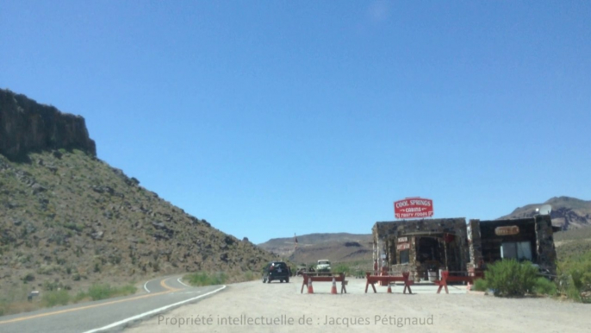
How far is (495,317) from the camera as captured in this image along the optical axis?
1436 cm

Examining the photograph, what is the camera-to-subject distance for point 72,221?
208ft

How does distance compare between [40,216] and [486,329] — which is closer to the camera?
[486,329]

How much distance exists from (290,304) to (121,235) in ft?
169

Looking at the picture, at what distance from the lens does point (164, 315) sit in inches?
616

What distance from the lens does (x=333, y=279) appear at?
1006 inches

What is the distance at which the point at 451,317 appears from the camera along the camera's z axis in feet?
47.3

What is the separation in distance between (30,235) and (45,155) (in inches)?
946

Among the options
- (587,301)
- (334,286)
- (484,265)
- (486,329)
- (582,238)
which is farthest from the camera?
(582,238)

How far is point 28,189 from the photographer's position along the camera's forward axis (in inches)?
2542

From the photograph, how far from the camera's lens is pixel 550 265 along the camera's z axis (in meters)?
32.8

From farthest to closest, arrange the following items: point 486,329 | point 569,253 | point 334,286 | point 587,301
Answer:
1. point 569,253
2. point 334,286
3. point 587,301
4. point 486,329

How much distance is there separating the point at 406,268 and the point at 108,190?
49826 mm

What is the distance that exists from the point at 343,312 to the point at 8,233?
48854mm

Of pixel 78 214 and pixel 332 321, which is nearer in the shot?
pixel 332 321

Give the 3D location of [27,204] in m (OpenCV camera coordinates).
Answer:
(-28.86, 4.14, 61.06)

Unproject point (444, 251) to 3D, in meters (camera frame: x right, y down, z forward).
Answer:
(10.28, 5.87, 39.16)

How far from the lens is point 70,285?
1873 inches

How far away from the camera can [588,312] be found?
15.0m

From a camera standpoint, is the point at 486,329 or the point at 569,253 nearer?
the point at 486,329

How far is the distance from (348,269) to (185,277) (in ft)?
56.7

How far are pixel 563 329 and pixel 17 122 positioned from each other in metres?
76.9

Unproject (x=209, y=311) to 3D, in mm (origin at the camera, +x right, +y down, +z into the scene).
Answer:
(-2515, 4260, 16609)
